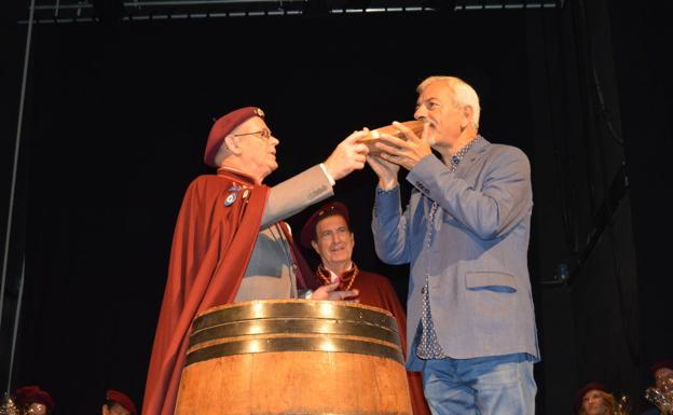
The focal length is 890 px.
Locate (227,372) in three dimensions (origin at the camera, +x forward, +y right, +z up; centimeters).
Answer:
(207, -25, -38)

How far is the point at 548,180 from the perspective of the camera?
23.3 feet

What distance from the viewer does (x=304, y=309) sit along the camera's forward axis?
6.96ft

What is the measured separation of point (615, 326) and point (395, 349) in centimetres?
385

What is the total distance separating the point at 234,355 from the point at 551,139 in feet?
18.1

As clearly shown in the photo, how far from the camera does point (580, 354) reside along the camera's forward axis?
21.6ft

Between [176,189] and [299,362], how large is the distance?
4.41 m

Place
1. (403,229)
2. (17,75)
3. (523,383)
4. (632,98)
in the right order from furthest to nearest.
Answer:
(17,75) → (632,98) → (403,229) → (523,383)

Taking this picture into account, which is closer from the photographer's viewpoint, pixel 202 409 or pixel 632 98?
pixel 202 409

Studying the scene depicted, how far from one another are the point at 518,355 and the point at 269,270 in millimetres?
939

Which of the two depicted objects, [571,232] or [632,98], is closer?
[632,98]

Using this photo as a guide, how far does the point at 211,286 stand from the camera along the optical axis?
2.90m

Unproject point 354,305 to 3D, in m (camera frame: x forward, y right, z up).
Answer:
(2.16, 0.04, -0.24)

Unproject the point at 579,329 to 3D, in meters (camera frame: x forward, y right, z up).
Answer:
(6.73, 1.84, -0.92)

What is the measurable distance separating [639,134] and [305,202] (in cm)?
286

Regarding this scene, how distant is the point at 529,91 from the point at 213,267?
3794 mm

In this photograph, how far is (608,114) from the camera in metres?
5.86

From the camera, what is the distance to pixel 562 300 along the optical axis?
6984 millimetres

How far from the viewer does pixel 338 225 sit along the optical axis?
5.21 m

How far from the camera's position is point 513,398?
256 cm

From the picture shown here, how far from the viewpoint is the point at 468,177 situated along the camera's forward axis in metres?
2.90

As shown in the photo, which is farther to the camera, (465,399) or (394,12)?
(394,12)

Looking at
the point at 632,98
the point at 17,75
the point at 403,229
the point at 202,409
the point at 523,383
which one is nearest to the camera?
the point at 202,409
